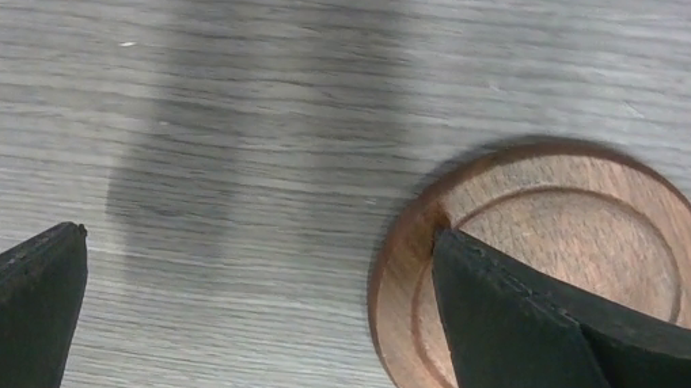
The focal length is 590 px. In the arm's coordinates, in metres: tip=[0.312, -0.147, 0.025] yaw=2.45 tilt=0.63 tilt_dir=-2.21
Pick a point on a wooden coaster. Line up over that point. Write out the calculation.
Wooden coaster: at (561, 202)
Spot straight below the gripper: (259, 228)
Error right in the picture ≈ 0.077 m
Error up in the picture ≈ 0.011 m
Picture right, in the arm's axes = (cos(yaw), sin(yaw)) = (cos(2.45), sin(2.45)) = (-0.770, 0.638)
Picture up, in the arm's axes = (-sin(yaw), cos(yaw)) = (-0.638, -0.770)
Move = error right * picture right + error up * picture up = 0.077 * (-0.770, 0.638) + 0.011 * (-0.638, -0.770) = (-0.066, 0.041) m
New position = tip + move = (0.312, -0.147) + (-0.066, 0.041) = (0.246, -0.106) m
Distance to move = sqrt((-0.066)^2 + 0.041^2) = 0.078 m
Lined up before the move (within 0.02 m)? 0.078 >= 0.02, so no
